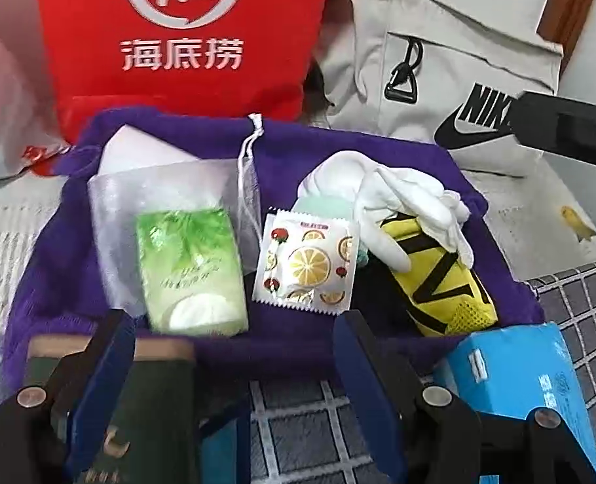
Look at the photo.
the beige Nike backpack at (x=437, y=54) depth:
34.2 centimeters
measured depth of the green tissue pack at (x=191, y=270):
21.7 centimeters
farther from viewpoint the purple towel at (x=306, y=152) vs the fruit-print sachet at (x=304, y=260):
the purple towel
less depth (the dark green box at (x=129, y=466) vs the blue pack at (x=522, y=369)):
the dark green box
